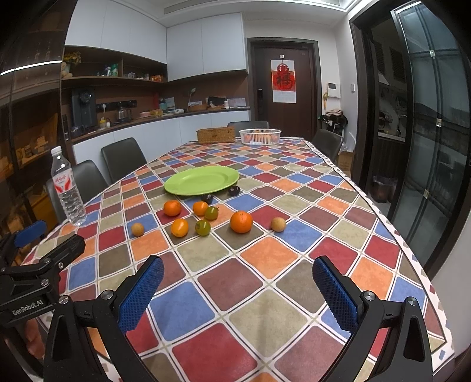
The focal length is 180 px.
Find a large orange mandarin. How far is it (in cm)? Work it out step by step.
Pixel: (241, 222)
Edges: (230, 222), (253, 222)
Apparent size = 253 - 230 = 23 px
True size ≈ 3.9 cm
Depth = focal length * true size / apparent size = 180 * 3.9 / 23 = 30.5 cm
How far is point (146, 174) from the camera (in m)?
0.66
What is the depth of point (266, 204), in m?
0.39
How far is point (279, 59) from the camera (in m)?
1.89
